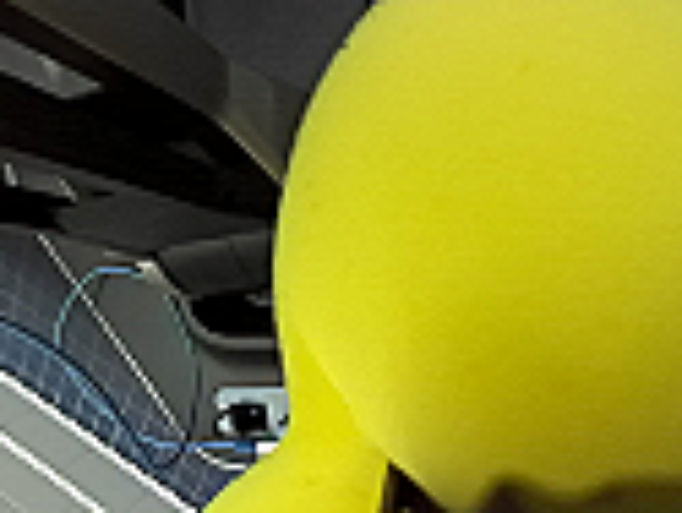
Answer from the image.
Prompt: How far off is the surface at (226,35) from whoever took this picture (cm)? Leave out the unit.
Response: 42.7

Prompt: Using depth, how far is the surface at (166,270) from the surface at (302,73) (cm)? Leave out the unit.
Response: 19.6

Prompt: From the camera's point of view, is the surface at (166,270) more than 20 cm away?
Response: yes

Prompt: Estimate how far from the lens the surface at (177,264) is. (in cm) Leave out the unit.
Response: 33.9

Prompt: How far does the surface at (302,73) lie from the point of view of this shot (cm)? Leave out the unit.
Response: 40.1

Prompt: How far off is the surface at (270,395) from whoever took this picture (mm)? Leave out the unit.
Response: 430

